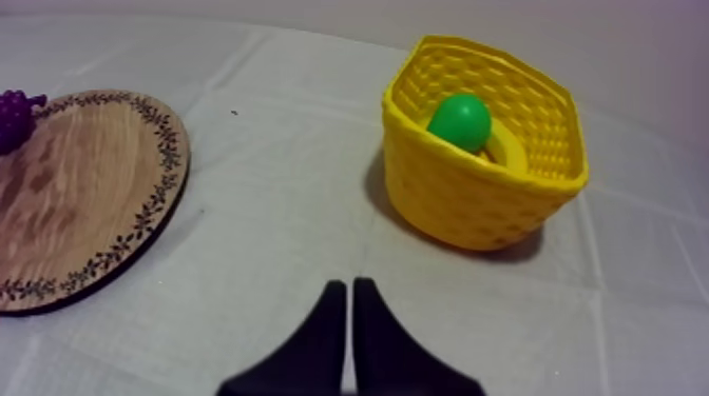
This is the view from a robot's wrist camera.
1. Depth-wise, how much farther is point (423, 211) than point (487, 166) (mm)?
Close to 63 millimeters.
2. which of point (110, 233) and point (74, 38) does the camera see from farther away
I'd go with point (74, 38).
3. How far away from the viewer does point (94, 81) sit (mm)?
I'd say 446 millimeters.
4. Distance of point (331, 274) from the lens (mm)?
314 millimeters or so.
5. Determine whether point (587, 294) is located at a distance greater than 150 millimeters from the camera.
yes
